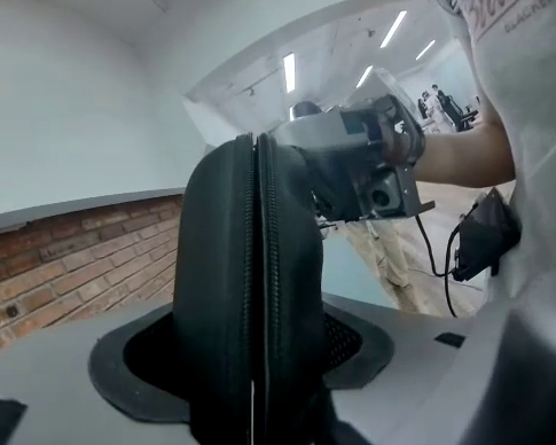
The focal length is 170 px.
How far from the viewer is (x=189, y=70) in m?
1.005

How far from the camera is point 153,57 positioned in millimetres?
934

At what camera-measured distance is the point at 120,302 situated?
0.493m

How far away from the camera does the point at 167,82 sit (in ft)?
3.314

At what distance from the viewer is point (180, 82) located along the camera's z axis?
3.361 feet
